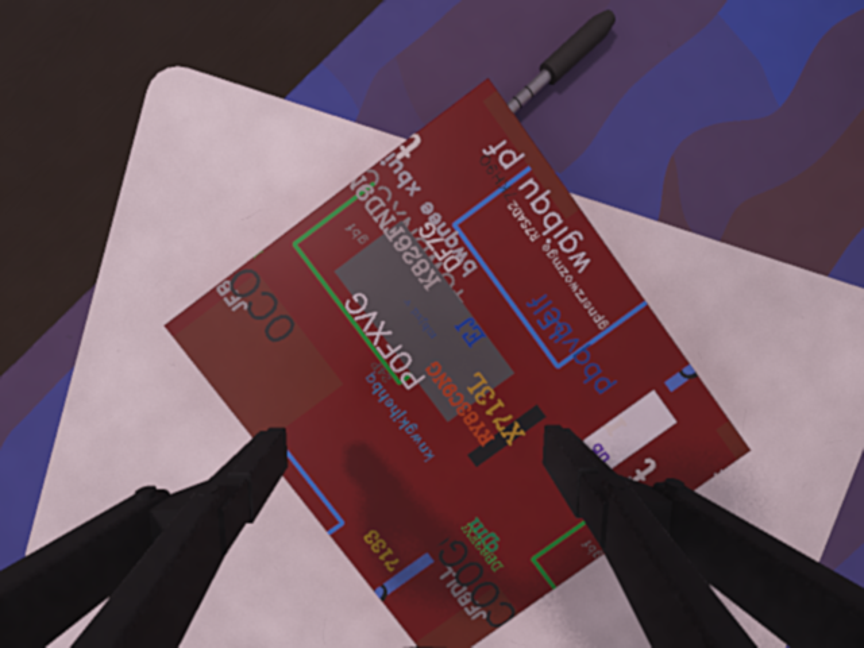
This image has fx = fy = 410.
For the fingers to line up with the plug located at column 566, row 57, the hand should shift 72 mm to the right.
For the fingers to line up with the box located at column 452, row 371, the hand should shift 17 mm to the right.
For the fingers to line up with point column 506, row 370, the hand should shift 41 mm to the right.
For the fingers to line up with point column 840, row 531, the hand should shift 229 mm to the right.
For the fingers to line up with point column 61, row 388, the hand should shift 186 mm to the left.
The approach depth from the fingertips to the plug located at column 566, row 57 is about 69 mm.
